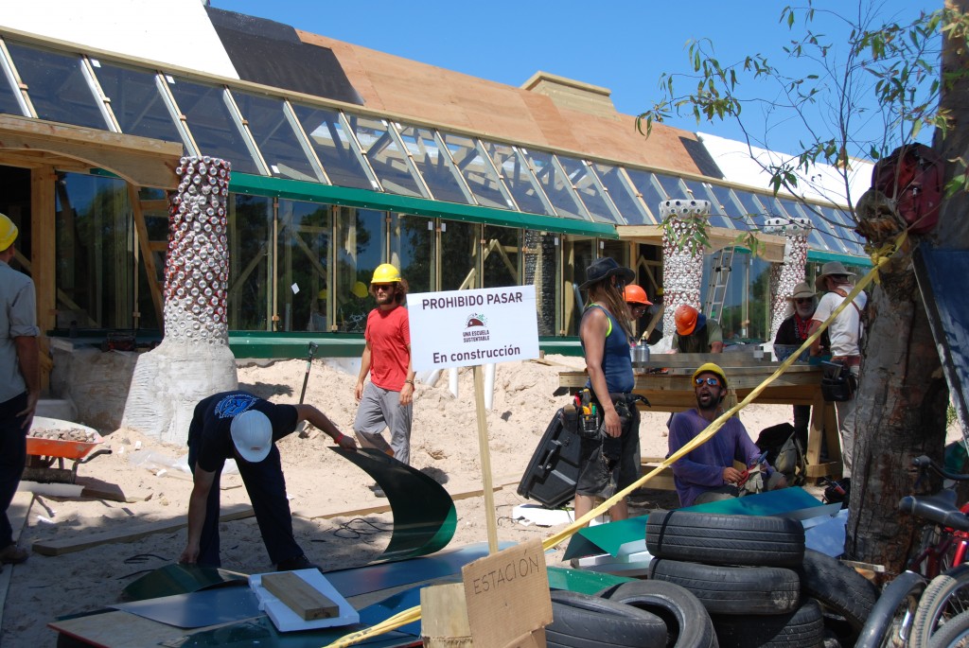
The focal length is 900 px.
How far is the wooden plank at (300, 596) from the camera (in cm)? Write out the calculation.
Opposite edges: (270, 573), (329, 618)
Actual size ~ 32.0 cm
Size in the image = sqrt((329 - 270)**2 + (618 - 573)**2) = 74 px
Depth = focal length * actual size / size in the image = 900 * 32.0 / 74 = 389.2 cm
